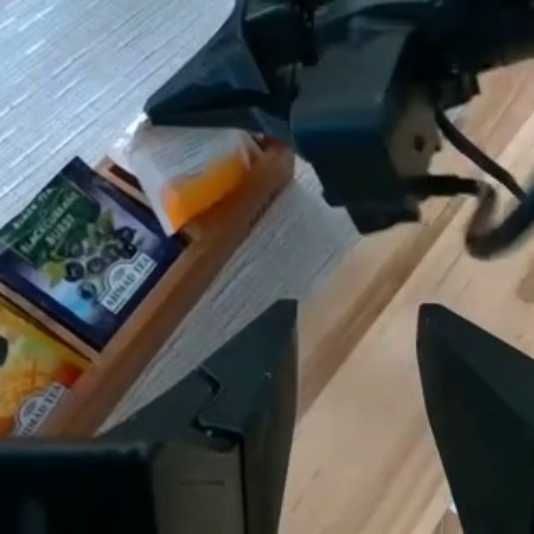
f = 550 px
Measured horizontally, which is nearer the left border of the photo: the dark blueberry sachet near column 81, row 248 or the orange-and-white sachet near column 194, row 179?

The dark blueberry sachet

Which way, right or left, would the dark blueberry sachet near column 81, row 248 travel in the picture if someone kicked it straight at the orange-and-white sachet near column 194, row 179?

Right

